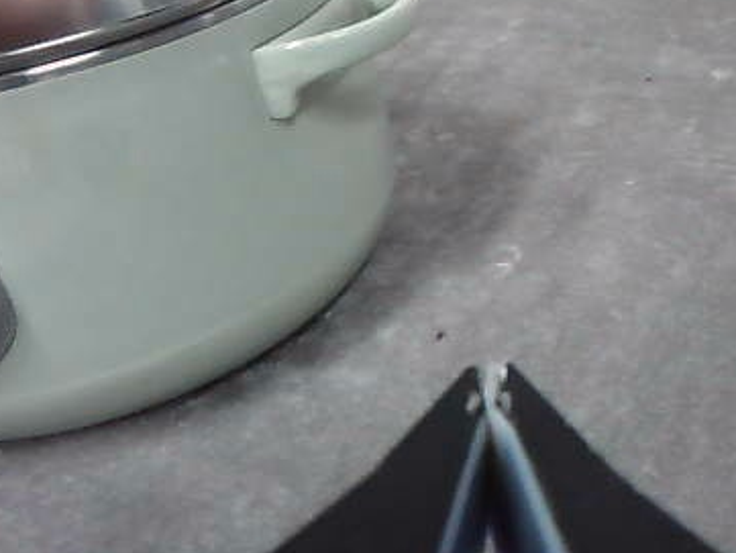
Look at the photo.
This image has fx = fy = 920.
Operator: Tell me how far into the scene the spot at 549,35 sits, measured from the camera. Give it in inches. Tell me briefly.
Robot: 22.8 inches from the camera.
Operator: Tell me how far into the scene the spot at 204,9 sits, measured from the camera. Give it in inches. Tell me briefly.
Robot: 11.0 inches from the camera.
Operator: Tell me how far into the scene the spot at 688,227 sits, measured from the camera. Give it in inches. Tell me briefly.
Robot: 14.7 inches from the camera.
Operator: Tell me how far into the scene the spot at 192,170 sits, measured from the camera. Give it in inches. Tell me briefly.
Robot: 11.4 inches from the camera.
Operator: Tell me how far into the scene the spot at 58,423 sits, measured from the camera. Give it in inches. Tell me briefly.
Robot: 12.7 inches from the camera.
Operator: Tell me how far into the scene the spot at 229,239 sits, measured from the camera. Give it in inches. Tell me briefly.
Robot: 12.0 inches from the camera.
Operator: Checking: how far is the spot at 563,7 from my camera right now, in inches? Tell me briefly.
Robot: 24.1 inches from the camera.
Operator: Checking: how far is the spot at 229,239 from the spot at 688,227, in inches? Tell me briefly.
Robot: About 7.5 inches.
